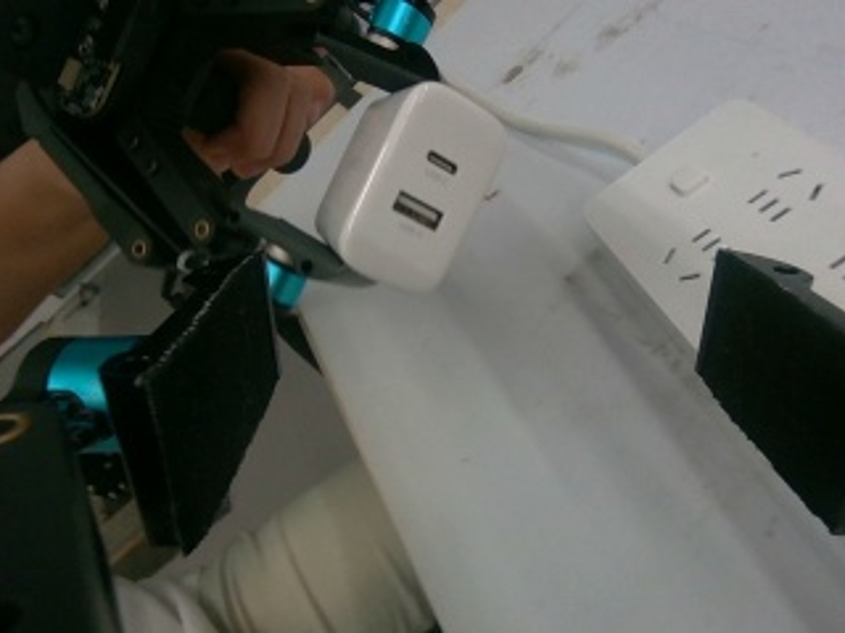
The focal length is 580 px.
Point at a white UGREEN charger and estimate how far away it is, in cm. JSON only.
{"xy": [421, 159], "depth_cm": 13.7}
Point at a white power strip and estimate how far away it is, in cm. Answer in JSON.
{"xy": [745, 188], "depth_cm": 22.3}
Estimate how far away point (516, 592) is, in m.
0.23
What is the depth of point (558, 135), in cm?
33.9
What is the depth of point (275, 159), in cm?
24.2
